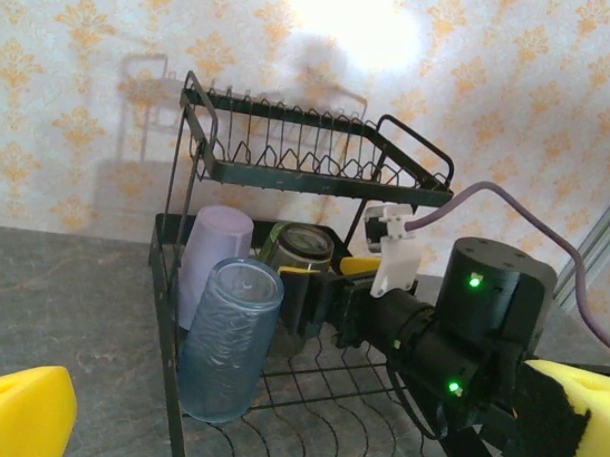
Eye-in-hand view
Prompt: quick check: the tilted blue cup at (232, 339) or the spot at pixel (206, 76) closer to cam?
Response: The tilted blue cup at (232, 339)

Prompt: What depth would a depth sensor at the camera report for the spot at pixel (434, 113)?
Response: Around 64.4 centimetres

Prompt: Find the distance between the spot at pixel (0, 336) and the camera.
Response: Around 43.9 centimetres

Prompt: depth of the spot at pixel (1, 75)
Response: Around 48.5 centimetres

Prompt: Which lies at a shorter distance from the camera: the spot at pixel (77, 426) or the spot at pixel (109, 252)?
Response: The spot at pixel (77, 426)

